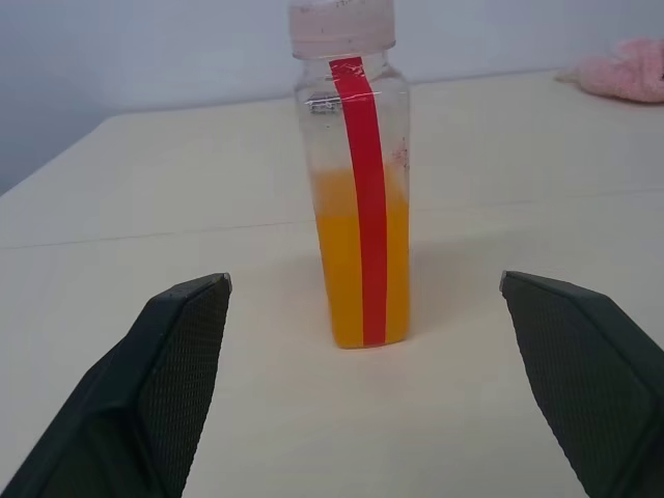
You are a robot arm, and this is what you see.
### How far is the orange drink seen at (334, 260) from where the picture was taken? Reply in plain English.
It's roughly 18.2 cm from the lens.

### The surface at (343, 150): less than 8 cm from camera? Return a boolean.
false

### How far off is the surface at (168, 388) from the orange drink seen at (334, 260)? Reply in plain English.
The distance is about 12.0 cm.

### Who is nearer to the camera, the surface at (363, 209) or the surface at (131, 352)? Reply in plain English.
The surface at (131, 352) sits closer.

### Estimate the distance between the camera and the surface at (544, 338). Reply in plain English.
That's 8.4 cm.

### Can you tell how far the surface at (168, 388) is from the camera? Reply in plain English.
6.6 cm.

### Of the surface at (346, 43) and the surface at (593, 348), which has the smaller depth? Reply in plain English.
The surface at (593, 348) is in front.

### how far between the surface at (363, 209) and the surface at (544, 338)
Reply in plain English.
Approximately 9.6 cm.

